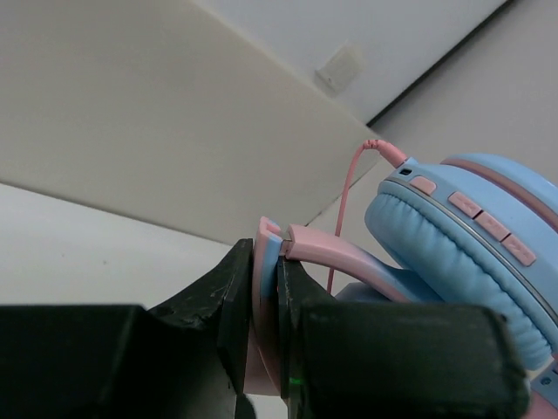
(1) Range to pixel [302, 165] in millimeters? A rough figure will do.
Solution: 902 mm.
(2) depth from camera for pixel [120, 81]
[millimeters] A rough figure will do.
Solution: 586 mm.
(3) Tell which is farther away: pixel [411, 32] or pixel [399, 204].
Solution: Pixel [411, 32].
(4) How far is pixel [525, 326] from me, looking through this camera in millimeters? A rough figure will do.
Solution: 104 mm.
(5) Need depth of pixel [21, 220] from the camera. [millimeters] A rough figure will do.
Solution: 650 mm.
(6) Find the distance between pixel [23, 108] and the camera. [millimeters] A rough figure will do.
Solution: 572 mm.
